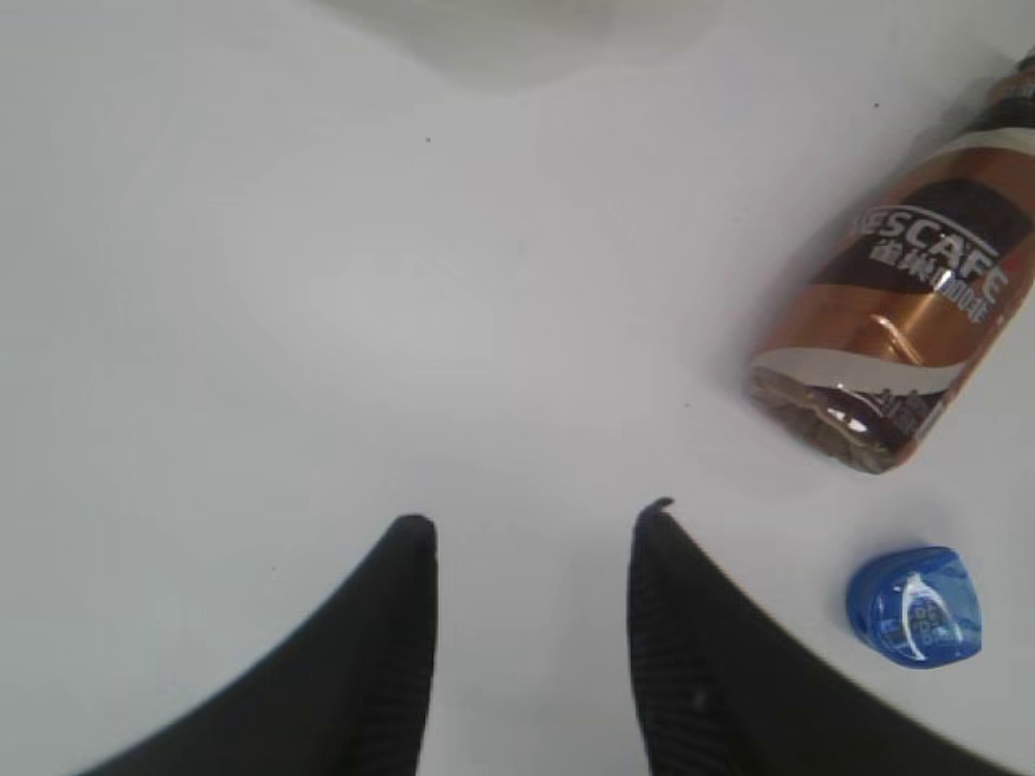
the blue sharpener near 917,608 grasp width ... 4.3 centimetres
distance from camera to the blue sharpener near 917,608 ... 26.9 centimetres
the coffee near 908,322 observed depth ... 23.5 centimetres
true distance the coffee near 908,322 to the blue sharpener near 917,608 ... 10.2 centimetres
